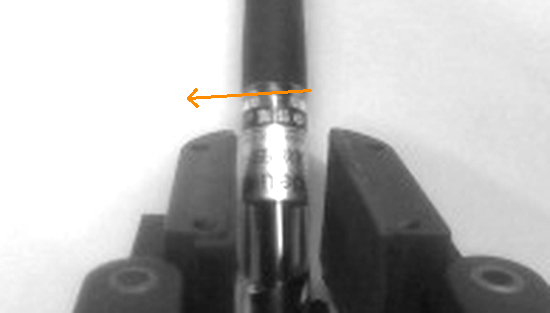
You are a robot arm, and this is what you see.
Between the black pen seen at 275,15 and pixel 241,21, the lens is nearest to the black pen seen at 275,15.
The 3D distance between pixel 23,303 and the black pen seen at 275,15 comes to 6.7 cm.
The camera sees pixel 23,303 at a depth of 10.8 cm.
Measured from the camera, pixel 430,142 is 11.8 cm away.
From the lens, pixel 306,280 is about 8.9 cm away.
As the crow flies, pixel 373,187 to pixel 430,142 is 4.3 cm.
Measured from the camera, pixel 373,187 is 7.9 cm away.
